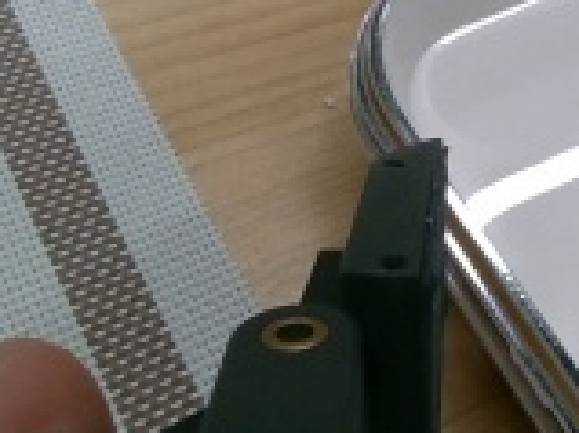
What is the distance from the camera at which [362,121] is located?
0.413ft

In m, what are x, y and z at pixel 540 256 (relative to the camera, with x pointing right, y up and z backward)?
(0.046, -0.008, -0.141)

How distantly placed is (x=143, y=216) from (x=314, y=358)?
0.083 metres

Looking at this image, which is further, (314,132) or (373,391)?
(314,132)

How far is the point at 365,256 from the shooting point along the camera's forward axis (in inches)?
2.96

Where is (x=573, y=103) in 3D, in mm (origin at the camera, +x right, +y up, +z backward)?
(61, 24, -162)

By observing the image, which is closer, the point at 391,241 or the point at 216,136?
the point at 391,241

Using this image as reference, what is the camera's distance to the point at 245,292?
13.9cm

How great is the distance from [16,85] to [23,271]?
38 mm

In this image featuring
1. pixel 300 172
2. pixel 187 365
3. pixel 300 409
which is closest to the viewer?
pixel 300 409

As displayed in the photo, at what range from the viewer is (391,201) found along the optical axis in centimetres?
8.4

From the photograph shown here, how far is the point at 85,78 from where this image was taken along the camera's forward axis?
0.519 feet

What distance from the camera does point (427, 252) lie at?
7.8 centimetres

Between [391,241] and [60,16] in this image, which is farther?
[60,16]

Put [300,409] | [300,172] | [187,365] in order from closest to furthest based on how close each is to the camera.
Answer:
1. [300,409]
2. [187,365]
3. [300,172]

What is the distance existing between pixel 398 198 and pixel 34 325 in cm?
7.2

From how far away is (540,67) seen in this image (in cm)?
16.6

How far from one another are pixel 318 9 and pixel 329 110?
28 millimetres

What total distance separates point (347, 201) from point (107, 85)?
50 millimetres

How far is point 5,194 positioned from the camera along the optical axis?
5.71 inches

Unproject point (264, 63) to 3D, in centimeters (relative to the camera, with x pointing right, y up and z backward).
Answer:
(-0.5, 3.1, -16.5)

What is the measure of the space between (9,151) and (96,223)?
2.1 centimetres

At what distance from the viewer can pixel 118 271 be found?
0.139 metres
